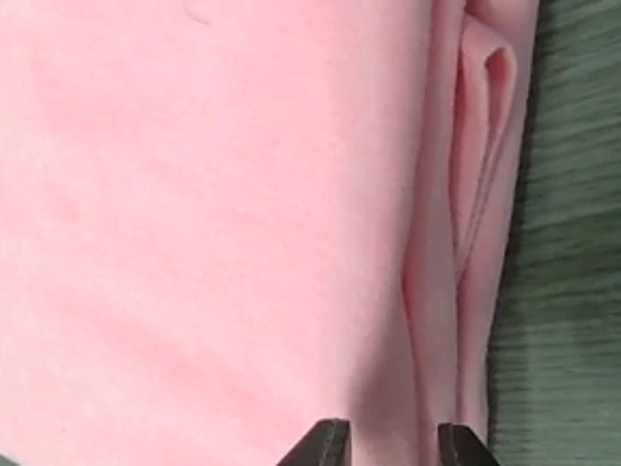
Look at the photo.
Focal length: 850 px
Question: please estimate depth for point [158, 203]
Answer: The camera is separated from point [158, 203] by 0.185 m.

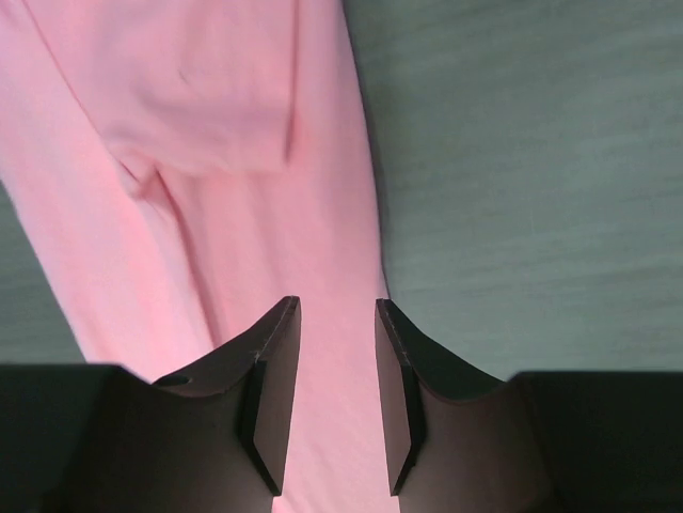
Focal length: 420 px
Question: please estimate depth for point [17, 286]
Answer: The camera is separated from point [17, 286] by 0.270 m.

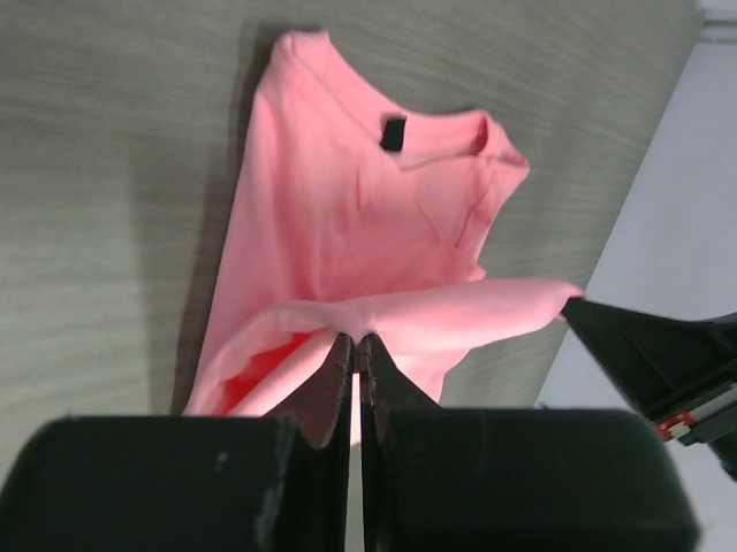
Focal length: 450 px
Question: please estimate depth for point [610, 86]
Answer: The camera is separated from point [610, 86] by 0.425 m.

